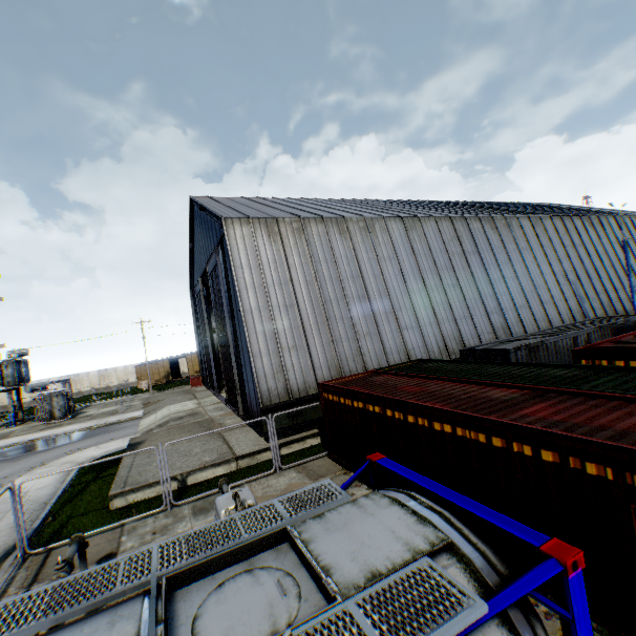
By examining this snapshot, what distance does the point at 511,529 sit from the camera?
10.7ft

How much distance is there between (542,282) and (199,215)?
26.6 m

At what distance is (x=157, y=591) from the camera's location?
3.26 meters

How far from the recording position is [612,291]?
2891cm

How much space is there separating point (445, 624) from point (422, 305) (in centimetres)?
1898

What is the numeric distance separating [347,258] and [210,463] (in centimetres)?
1253

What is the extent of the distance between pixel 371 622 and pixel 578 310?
3103cm

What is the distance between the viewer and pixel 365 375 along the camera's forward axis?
45.4 feet

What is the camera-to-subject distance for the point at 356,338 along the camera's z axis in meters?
17.9

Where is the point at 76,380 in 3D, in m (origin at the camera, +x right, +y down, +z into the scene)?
(-36.85, 9.47, 50.73)

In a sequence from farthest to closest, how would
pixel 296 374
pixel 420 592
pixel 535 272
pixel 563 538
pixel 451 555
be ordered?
pixel 535 272 > pixel 296 374 > pixel 563 538 > pixel 451 555 > pixel 420 592

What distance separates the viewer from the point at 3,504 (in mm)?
13578

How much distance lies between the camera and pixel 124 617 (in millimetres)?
2943

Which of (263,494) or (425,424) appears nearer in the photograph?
(425,424)

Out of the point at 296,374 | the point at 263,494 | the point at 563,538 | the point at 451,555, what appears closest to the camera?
the point at 451,555

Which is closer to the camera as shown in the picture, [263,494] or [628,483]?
[628,483]

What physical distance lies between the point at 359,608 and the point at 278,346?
13.6 meters

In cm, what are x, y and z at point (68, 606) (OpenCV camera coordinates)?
(-237, 273, 316)

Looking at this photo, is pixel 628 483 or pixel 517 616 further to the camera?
pixel 628 483

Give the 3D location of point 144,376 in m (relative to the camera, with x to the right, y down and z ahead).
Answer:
(-25.66, 8.56, 49.28)

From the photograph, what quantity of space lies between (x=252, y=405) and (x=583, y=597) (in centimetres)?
1645

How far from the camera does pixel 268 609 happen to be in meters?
2.96

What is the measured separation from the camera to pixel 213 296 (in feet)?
78.8
